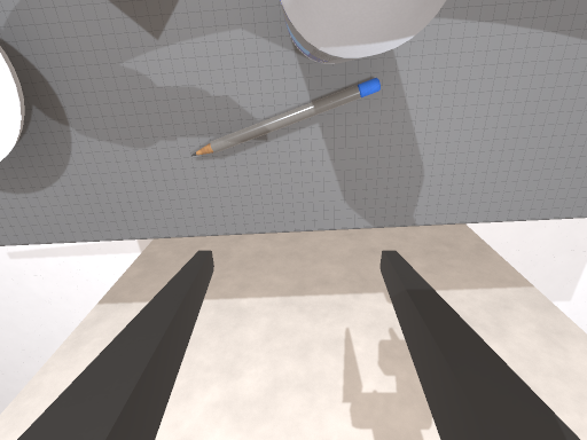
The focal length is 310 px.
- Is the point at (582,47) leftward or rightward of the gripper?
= right
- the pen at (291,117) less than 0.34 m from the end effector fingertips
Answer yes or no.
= Yes
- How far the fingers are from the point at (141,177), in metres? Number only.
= 0.194
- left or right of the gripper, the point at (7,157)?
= left
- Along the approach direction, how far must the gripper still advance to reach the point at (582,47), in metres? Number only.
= 0.145
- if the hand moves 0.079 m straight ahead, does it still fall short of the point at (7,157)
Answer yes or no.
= Yes
